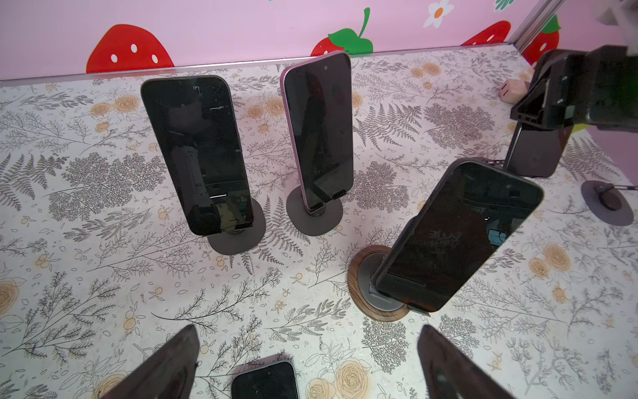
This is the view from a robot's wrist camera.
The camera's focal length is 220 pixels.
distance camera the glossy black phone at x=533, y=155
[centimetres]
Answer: About 31.8cm.
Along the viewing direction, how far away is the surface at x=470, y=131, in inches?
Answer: About 17.0in.
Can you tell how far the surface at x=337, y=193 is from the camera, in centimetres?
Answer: 28.6cm or so.
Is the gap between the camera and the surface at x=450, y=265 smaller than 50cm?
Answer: Yes
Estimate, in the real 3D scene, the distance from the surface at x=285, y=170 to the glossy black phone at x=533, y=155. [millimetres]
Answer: approx 363mm
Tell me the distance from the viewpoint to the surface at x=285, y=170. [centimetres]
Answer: Maybe 36.4cm.
